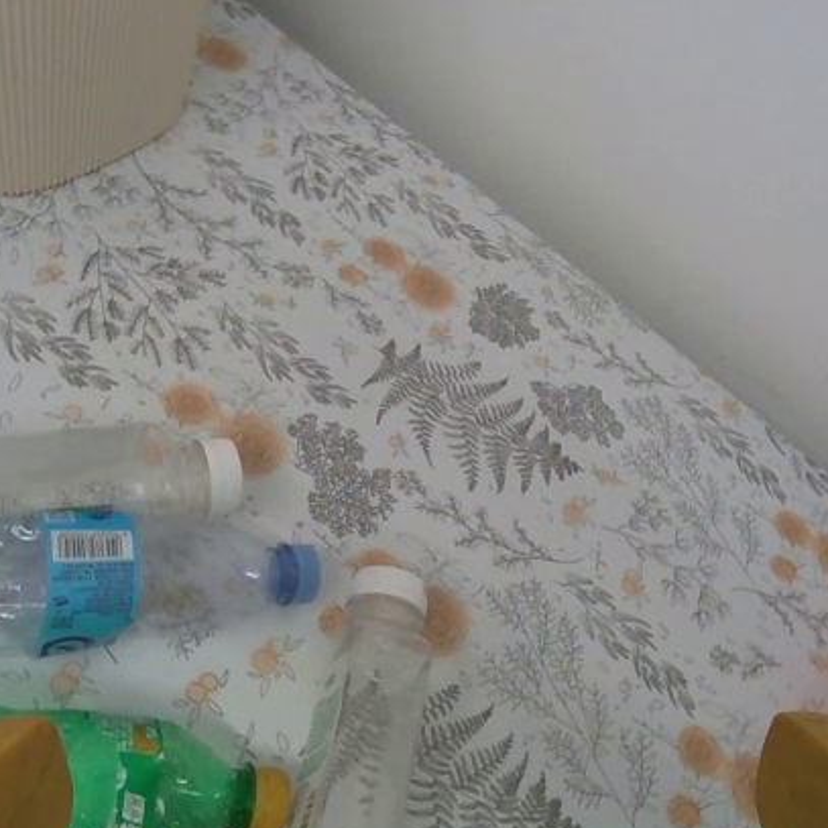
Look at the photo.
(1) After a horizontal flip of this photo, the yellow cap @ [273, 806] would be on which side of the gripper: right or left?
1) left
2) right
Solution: 2
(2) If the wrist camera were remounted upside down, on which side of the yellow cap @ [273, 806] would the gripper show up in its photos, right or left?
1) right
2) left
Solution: 2
